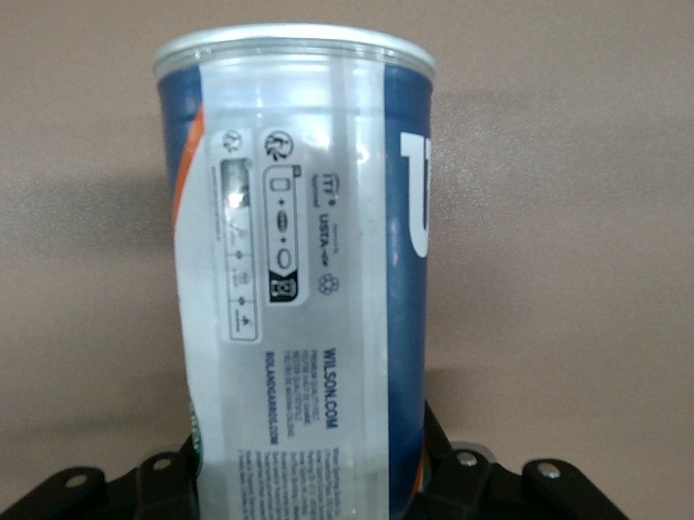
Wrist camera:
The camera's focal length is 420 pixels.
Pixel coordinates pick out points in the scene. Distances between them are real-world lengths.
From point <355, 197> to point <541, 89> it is 0.110 metres.
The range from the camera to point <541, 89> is 0.156 metres.
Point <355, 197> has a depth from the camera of 0.090 metres.
